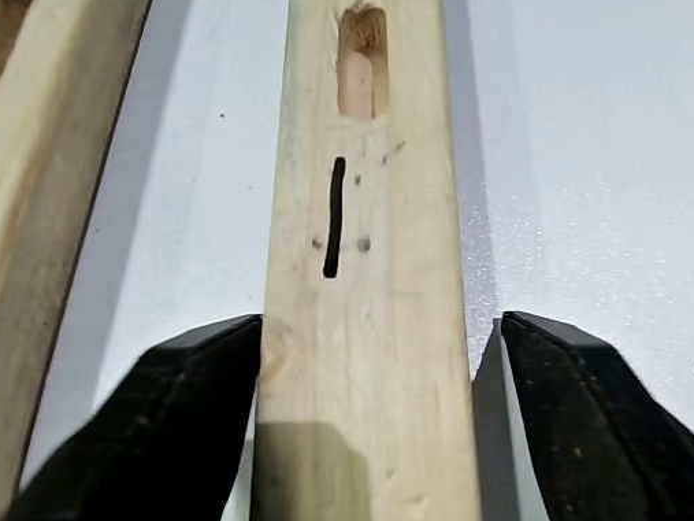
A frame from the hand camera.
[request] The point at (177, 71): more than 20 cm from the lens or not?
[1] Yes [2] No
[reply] 2
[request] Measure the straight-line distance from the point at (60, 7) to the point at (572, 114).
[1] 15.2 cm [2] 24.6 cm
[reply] 1
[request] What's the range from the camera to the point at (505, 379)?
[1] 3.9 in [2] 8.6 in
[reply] 1
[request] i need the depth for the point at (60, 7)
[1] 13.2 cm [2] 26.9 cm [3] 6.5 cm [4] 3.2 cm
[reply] 1
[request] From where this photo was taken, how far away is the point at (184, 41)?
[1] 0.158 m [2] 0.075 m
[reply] 1
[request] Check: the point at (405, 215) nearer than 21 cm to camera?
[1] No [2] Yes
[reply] 2
